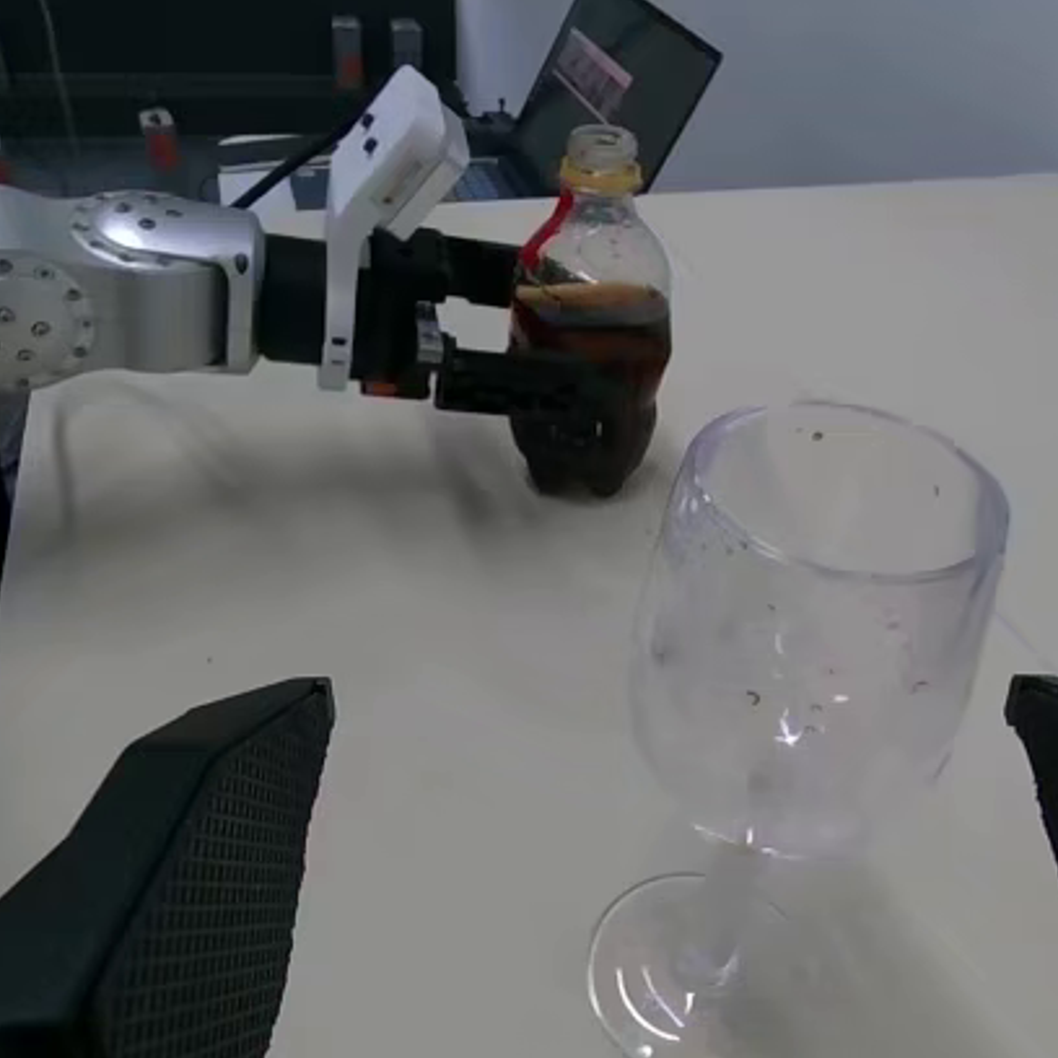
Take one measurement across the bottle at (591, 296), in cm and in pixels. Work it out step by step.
Actual size ≈ 14.8 cm
Endpoints: (591, 125), (591, 491)
Size in the image = 491 − 125 = 366 px
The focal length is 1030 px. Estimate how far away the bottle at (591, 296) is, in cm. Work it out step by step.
Distance = focal length × actual size / size in the image = 1030 × 14.8 / 366 = 41.7 cm
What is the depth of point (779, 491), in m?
0.218
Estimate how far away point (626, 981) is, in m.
0.291
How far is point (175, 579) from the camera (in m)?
0.403
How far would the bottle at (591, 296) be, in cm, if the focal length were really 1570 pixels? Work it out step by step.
Distance = focal length × actual size / size in the image = 1570 × 14.8 / 366 = 63.5 cm
